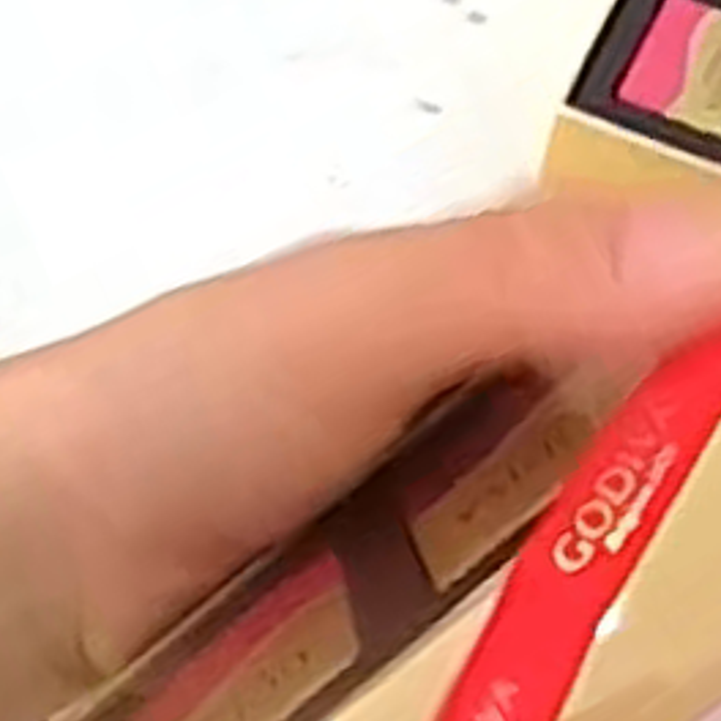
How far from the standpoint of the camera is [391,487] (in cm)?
24.2

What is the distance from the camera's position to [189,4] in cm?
47.5

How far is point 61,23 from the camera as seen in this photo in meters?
0.465

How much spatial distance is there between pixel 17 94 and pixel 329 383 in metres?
0.257

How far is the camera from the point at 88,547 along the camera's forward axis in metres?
0.246

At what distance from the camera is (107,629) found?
253mm

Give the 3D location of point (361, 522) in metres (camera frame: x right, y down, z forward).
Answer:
(0.000, 0.022, 0.245)

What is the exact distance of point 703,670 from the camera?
0.654 feet

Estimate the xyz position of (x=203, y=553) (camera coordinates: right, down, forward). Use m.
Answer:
(-0.022, 0.026, 0.242)

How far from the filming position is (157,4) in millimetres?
474

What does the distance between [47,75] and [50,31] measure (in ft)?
0.050

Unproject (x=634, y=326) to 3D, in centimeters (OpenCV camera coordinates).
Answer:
(3.0, -0.4, 19.8)

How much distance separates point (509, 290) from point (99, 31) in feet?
0.941

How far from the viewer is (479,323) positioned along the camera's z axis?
20.9cm

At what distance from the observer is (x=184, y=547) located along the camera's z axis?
24.2cm
